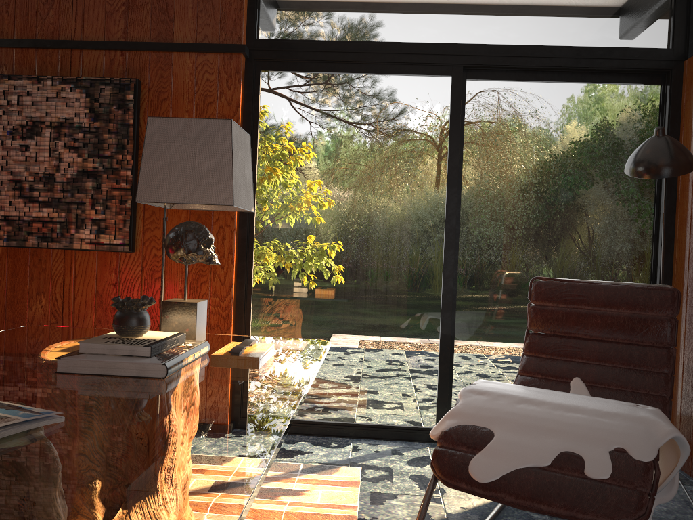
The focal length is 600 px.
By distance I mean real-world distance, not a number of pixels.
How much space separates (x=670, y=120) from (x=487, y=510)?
2.07m

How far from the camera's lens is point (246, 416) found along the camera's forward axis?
119cm

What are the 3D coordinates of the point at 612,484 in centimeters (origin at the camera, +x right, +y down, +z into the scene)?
(66, 56, 150)

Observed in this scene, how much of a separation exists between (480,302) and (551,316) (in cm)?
57

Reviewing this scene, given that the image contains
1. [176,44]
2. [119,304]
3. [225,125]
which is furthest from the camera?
[176,44]

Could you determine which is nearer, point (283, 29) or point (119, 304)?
point (119, 304)

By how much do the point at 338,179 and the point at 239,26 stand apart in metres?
0.91

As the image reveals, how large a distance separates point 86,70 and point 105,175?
56 centimetres

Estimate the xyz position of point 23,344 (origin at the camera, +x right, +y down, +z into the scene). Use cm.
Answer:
(-100, 26, 186)

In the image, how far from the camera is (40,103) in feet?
9.92

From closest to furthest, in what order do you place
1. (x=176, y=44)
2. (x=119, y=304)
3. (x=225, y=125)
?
1. (x=119, y=304)
2. (x=225, y=125)
3. (x=176, y=44)

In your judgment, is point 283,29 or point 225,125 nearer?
point 225,125

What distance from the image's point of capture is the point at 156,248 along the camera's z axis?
10.0ft

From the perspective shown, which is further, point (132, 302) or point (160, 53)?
point (160, 53)

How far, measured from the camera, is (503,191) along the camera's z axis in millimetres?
3086

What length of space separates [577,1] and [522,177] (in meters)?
0.91

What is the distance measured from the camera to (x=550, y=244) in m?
3.08

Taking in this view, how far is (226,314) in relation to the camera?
305cm

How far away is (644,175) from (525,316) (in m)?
0.99

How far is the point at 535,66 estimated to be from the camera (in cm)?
301

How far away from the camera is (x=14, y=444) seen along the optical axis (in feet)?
3.19

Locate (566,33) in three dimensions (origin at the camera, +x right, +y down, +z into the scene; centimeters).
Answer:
(110, -114, 301)

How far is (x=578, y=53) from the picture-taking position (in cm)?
299
